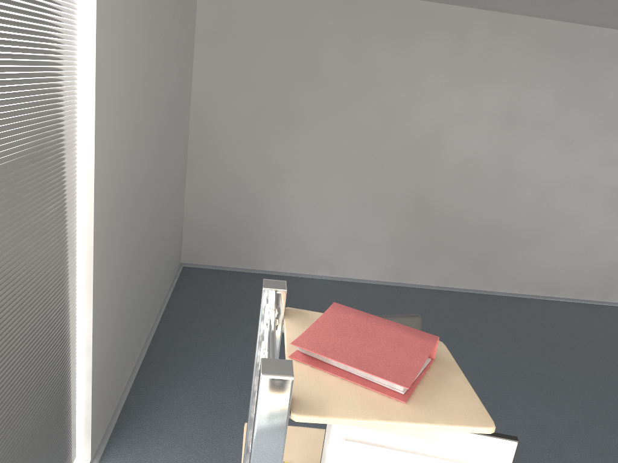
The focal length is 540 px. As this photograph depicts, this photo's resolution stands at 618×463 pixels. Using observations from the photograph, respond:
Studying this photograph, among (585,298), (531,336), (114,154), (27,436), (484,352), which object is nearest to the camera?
(27,436)

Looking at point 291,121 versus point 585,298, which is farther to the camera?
point 585,298

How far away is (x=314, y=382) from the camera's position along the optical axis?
130 centimetres

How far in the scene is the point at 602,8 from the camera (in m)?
4.43

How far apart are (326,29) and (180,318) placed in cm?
309

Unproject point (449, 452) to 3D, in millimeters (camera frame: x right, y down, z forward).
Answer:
(380, 599, 1449)

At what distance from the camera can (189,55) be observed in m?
4.94

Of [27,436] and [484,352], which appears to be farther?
[484,352]

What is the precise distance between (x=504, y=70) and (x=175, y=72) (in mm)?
3321

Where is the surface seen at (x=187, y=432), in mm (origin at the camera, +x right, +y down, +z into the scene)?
(-739, 1229, 3267)

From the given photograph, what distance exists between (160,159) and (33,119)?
212cm

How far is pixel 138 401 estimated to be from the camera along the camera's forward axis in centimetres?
349

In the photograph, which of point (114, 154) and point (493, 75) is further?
point (493, 75)

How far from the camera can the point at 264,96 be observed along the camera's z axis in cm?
539

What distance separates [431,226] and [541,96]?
1760 mm

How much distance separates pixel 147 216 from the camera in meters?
3.75

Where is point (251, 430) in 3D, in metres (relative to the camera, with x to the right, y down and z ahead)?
(-0.19, 0.64, 1.72)

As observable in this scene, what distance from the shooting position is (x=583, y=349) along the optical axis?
5.10 metres

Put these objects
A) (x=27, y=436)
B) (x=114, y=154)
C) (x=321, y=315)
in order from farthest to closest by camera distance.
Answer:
(x=114, y=154)
(x=27, y=436)
(x=321, y=315)

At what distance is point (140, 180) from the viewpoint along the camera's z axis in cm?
341

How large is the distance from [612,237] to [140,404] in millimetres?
5383

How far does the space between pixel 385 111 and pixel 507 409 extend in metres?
3.07

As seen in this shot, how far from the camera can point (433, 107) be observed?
5542mm
